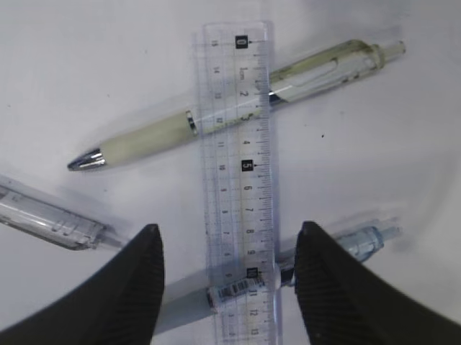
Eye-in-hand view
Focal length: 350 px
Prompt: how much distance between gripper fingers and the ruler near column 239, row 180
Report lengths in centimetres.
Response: 4.4 centimetres.

